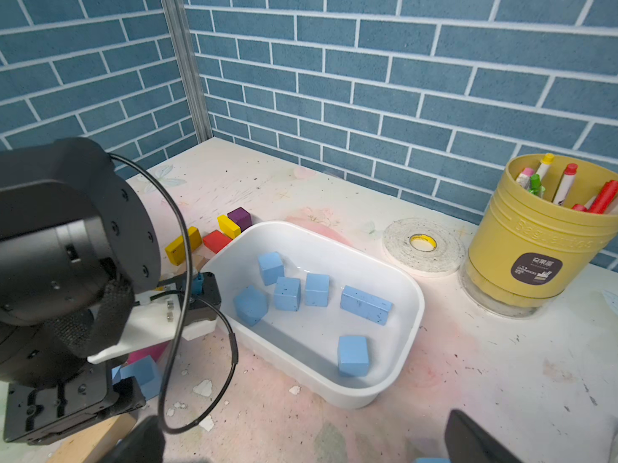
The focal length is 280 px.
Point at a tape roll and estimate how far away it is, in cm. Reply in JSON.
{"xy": [412, 235], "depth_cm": 47.9}
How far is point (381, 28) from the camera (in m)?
0.445
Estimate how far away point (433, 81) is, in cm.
44.5
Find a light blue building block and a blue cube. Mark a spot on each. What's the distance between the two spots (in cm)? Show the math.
Light blue building block: at (359, 302), depth ≈ 36.1 cm
Blue cube: at (353, 353), depth ≈ 30.8 cm
Difference across the image ≈ 4.8 cm
Depth difference = 36.1 − 30.8 = 5.3 cm
Straight-line distance = √(difference across the image² + depth difference²) = √(4.8² + 5.3²) = 7.2 cm
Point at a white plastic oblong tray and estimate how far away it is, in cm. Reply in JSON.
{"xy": [294, 339], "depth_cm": 35.7}
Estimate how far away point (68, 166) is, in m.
0.125
